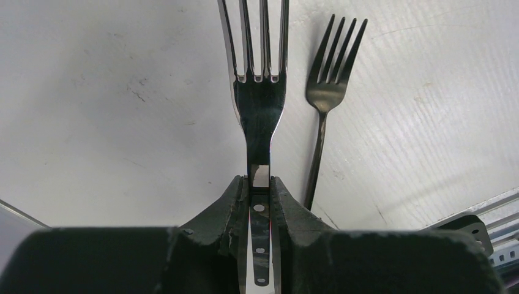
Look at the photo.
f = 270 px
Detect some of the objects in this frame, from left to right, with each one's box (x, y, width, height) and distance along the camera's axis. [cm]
dark metal fork: [218, 0, 71, 286]; 11.1 cm
dark metal fork: [304, 15, 64, 195]; 17.4 cm

